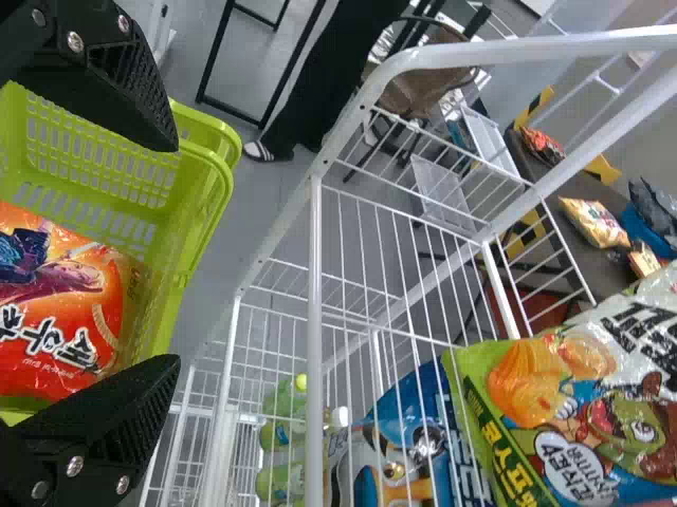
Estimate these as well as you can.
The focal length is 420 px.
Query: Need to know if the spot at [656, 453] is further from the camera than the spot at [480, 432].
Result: No
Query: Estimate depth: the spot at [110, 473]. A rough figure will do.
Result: Around 12 centimeters
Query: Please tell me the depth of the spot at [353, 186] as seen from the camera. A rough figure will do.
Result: Around 226 centimeters
